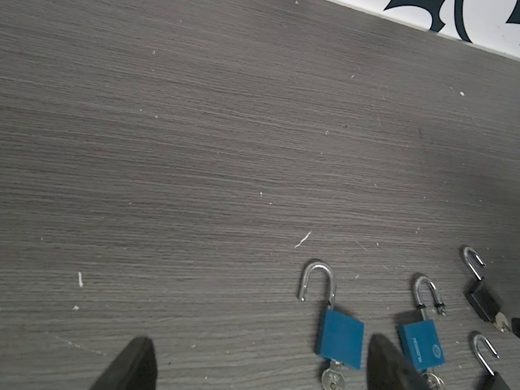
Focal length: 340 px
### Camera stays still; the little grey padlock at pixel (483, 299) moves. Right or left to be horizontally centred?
left

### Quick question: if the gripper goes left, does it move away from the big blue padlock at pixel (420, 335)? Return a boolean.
true

